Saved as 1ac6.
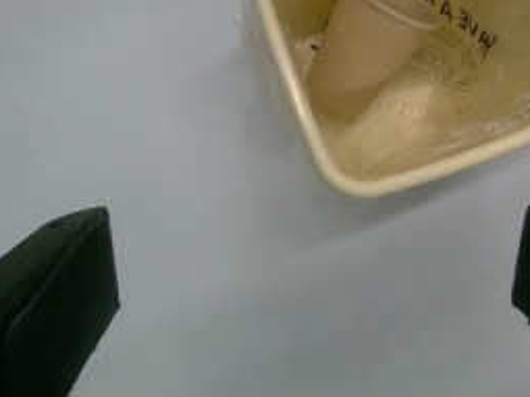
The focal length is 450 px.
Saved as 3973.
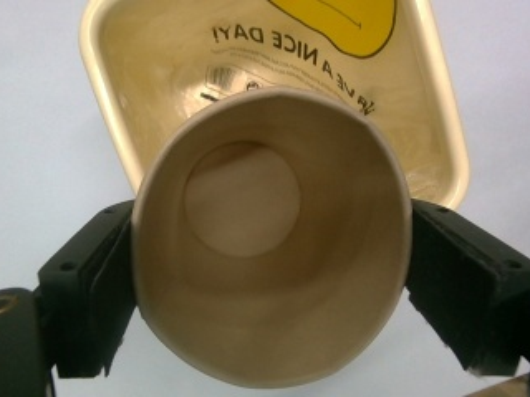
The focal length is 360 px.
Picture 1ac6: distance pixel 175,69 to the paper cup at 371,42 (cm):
16.1
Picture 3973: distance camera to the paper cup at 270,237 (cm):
16.5
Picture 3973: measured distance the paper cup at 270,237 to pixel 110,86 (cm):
9.9
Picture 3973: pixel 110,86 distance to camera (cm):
15.5
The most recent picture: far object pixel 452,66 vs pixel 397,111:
pixel 452,66
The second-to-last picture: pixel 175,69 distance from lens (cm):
36.4
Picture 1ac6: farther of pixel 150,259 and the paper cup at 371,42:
pixel 150,259
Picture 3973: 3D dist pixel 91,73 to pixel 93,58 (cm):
0.6
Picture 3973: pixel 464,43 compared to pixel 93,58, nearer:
pixel 93,58
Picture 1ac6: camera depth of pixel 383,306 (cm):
37.9
